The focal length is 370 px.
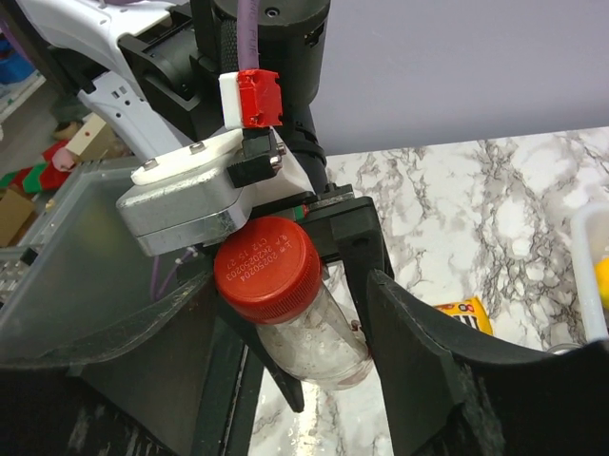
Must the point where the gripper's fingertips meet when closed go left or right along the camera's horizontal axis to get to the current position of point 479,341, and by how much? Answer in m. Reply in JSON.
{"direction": "right", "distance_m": 0.042}

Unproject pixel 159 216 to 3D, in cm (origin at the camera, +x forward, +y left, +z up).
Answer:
(12.7, 5.0, 0.5)

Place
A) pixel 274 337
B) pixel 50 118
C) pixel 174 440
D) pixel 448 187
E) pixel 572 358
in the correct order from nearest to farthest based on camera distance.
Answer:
pixel 572 358 → pixel 174 440 → pixel 274 337 → pixel 448 187 → pixel 50 118

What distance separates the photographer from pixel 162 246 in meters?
0.133

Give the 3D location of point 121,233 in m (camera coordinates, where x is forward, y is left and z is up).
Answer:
(0.756, 0.378, -0.007)

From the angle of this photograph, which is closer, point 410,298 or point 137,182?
point 410,298

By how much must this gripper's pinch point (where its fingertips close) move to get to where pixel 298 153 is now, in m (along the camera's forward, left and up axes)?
(0.071, -0.001, 0.065)

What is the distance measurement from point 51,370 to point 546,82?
77.5cm

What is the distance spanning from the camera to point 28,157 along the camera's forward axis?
2371mm

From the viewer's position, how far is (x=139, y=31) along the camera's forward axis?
26.1 centimetres

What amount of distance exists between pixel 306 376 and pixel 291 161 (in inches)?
4.11

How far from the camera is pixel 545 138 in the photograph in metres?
0.650

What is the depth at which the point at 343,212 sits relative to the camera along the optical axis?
0.558 ft

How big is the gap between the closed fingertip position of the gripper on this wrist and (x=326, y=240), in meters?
0.034

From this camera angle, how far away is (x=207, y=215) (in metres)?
0.127

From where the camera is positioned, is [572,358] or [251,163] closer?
[572,358]

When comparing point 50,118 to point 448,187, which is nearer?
point 448,187

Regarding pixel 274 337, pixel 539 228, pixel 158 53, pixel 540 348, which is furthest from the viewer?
pixel 539 228

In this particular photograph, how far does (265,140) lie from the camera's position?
129mm

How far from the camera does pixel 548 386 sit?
4.2 cm

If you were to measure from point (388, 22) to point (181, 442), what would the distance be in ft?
2.093

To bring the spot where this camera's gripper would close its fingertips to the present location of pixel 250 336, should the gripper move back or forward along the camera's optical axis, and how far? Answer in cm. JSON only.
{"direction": "forward", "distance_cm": 5.8}

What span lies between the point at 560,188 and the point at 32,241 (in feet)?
3.327

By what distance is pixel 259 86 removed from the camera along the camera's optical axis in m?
0.123

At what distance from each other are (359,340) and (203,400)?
0.382 meters

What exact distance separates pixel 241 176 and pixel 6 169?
284.7 centimetres

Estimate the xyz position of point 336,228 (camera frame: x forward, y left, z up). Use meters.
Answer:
(0.169, -0.013, 0.001)
